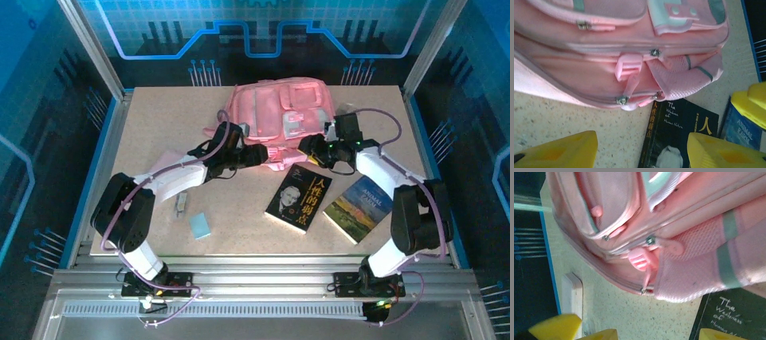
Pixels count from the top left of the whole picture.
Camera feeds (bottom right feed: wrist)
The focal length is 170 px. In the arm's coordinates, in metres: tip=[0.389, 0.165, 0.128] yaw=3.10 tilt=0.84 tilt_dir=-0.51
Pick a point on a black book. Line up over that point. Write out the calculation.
Black book: at (761, 318)
Spot straight below the gripper: (732, 299)
Gap right in the picture ≈ 0.026 m
Gap up in the picture ≈ -0.012 m
Picture right, in the arm's axes = (cos(yaw), sin(yaw)) = (cos(3.10), sin(3.10)) = (-0.999, 0.042)
Picture up, in the arm's axes = (-sin(yaw), cos(yaw)) = (-0.042, -0.999)
Move = gap right · picture right + gap up · picture up = 0.026 · (-0.999, 0.042) + (-0.012) · (-0.042, -0.999) = (-0.025, 0.013) m
Goal = tip + move = (0.389, 0.165) + (-0.025, 0.013) = (0.364, 0.178) m
Length of the move = √((-0.025)² + 0.013²) = 0.028 m
Already lined up (within 0.02 m)? 0.028 ≥ 0.02, so no
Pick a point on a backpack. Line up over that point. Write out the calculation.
Backpack: at (690, 209)
Spot straight below the gripper: (732, 299)
Gap right in the picture ≈ -0.019 m
Gap up in the picture ≈ 0.079 m
Picture right, in the arm's axes = (cos(yaw), sin(yaw)) = (cos(3.10), sin(3.10)) = (-0.999, 0.042)
Picture up, in the arm's axes = (-sin(yaw), cos(yaw)) = (-0.042, -0.999)
Move = gap right · picture right + gap up · picture up = -0.019 · (-0.999, 0.042) + 0.079 · (-0.042, -0.999) = (0.016, -0.080) m
Goal = tip + move = (0.389, 0.165) + (0.016, -0.080) = (0.405, 0.085) m
Length of the move = √(0.016² + (-0.080)²) = 0.082 m
Already lined up (within 0.02 m)? 0.082 ≥ 0.02, so no
